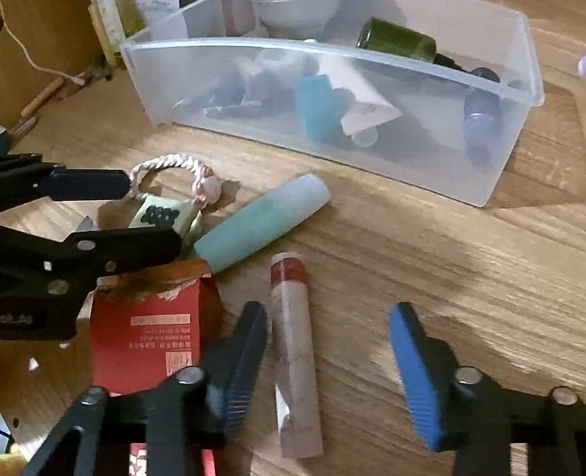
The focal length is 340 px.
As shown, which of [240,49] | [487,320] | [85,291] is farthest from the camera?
[240,49]

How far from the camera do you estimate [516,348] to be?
0.371 ft

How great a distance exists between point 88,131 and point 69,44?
251 millimetres

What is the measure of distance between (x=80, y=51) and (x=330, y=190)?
487mm

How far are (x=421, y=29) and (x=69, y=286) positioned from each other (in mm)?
291

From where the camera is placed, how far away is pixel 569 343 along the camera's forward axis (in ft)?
0.350

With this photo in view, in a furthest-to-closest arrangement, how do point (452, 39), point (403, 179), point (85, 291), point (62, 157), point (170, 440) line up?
point (62, 157) → point (452, 39) → point (403, 179) → point (85, 291) → point (170, 440)

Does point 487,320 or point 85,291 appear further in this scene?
point 487,320

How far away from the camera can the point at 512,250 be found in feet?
0.462

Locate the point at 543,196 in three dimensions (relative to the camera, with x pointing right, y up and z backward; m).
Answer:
(0.146, 0.024, -0.156)

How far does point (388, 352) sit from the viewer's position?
124mm

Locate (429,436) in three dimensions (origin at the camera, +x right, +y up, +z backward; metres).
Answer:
(0.030, -0.046, -0.063)

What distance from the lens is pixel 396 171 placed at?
0.172 meters

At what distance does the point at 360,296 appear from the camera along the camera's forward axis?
0.463 feet

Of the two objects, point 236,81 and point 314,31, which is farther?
point 314,31

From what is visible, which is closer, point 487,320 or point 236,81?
point 487,320

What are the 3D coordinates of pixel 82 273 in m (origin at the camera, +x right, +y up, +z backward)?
(-0.076, -0.013, -0.104)

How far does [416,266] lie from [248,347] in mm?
89

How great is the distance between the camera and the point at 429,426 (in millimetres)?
64

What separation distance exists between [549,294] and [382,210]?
0.317 ft

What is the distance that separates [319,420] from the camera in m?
0.113

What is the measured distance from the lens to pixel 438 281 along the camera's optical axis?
139mm

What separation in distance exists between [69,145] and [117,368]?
256 millimetres
